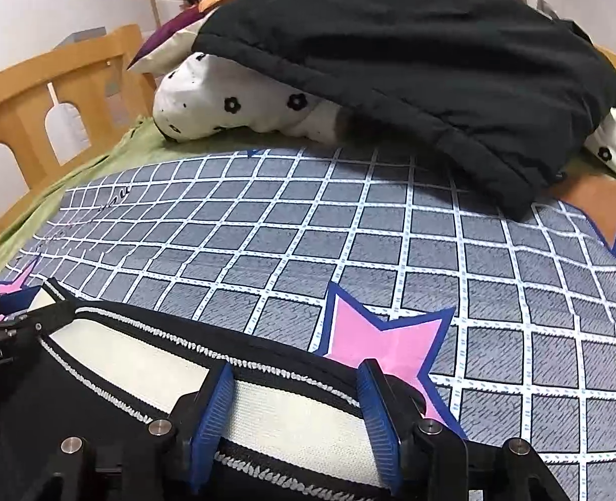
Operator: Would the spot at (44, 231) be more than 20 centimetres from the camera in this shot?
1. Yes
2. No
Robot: 1.
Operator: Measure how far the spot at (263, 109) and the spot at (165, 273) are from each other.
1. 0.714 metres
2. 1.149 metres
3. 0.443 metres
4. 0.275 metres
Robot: 4.
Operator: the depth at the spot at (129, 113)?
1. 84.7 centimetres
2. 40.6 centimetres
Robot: 1.
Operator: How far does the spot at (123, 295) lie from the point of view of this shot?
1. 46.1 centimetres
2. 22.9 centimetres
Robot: 2.
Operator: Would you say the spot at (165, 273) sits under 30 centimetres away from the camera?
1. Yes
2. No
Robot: 1.
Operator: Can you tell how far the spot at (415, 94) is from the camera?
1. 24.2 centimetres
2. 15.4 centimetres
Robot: 1.
